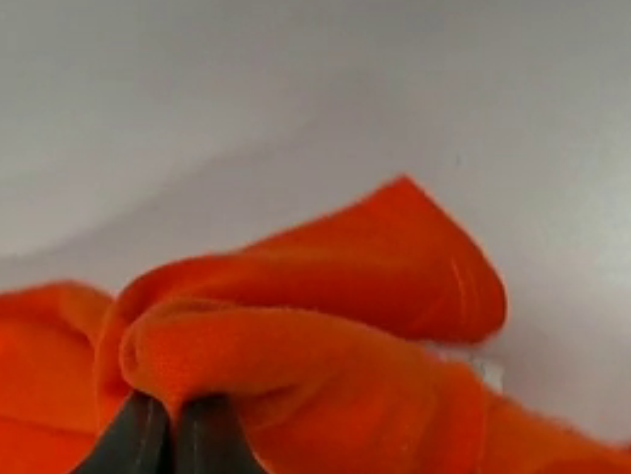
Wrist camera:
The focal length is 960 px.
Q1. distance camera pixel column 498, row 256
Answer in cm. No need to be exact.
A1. Around 42 centimetres.

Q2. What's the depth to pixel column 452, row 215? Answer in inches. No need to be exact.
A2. Around 17 inches.

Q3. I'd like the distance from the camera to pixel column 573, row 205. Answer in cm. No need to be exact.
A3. Around 41 centimetres.

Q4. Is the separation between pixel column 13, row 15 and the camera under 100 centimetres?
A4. Yes.

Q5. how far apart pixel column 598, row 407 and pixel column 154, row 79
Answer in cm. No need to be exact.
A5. Around 27 centimetres.

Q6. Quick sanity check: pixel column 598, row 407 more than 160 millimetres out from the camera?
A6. Yes.

